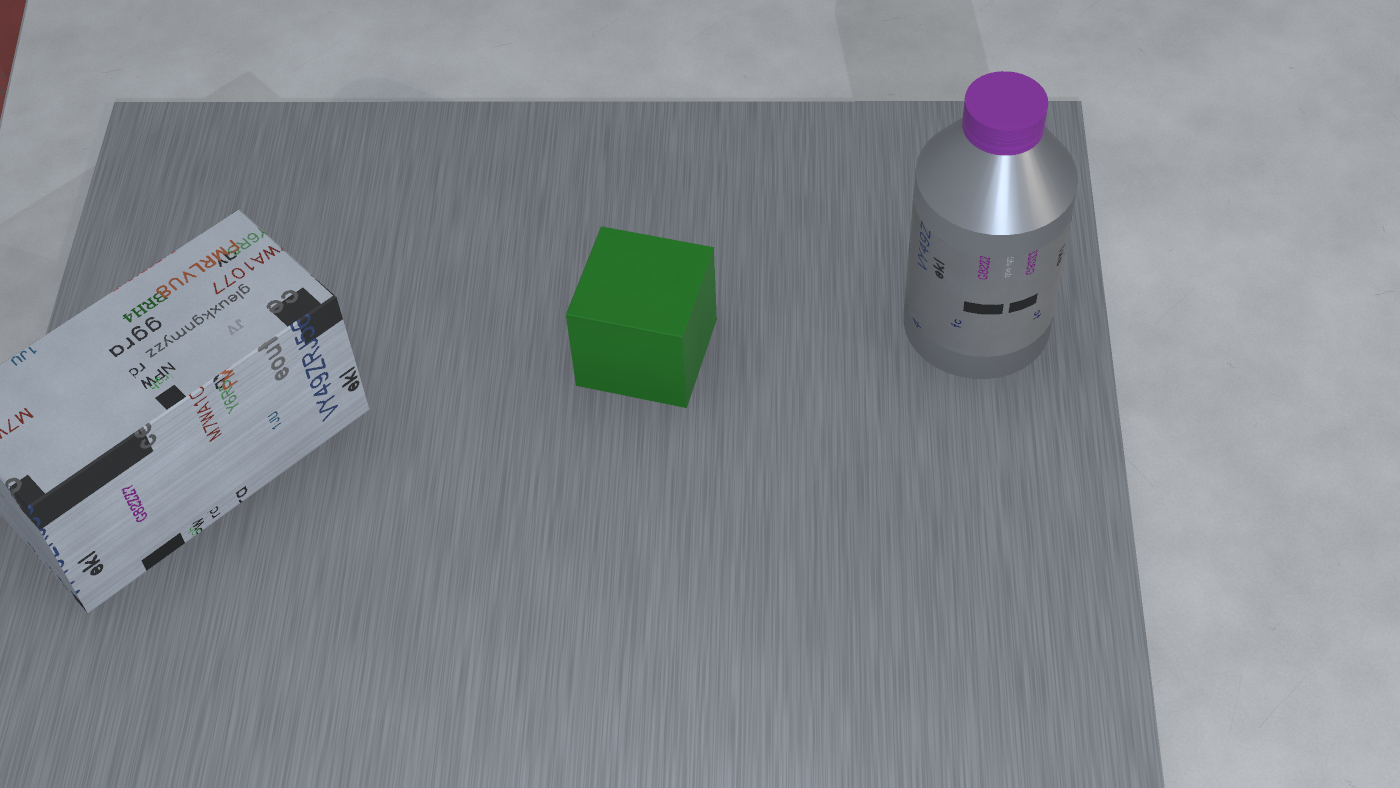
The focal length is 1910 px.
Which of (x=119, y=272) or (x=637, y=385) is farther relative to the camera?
(x=119, y=272)

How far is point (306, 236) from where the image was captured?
83.3 centimetres

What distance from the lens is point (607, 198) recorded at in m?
0.841

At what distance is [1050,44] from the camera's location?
2.928 ft

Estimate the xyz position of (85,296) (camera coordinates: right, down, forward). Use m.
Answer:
(-0.263, -0.042, 0.817)

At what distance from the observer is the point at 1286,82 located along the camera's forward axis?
87.3 centimetres

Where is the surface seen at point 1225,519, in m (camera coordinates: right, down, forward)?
(0.202, 0.048, 0.735)

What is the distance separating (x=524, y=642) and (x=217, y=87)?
33.9cm

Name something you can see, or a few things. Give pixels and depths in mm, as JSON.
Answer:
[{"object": "bottle", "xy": [989, 232], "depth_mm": 704}]

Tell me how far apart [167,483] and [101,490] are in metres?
0.030

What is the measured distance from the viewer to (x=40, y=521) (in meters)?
0.673

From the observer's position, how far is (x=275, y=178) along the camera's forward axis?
2.803ft

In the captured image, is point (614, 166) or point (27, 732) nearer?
point (27, 732)

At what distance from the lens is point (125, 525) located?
2.323ft

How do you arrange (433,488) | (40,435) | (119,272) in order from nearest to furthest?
(40,435), (433,488), (119,272)

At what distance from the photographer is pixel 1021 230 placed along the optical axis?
0.704 meters

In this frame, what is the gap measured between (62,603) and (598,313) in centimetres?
23.2

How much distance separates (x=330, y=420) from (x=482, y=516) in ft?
0.244
